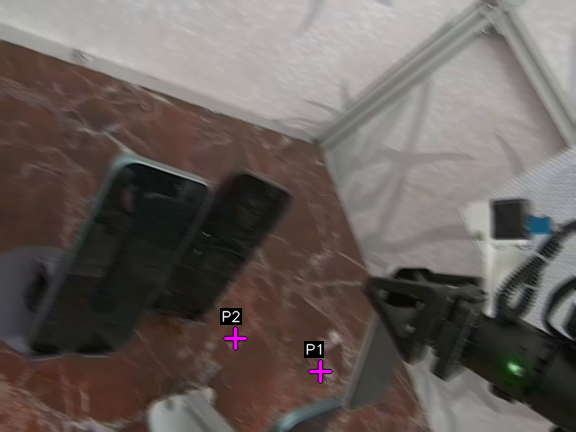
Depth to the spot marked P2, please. Approximately 48.8 cm.
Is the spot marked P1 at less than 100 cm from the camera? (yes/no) Yes
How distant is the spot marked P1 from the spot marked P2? Straight line: 14.1 cm.
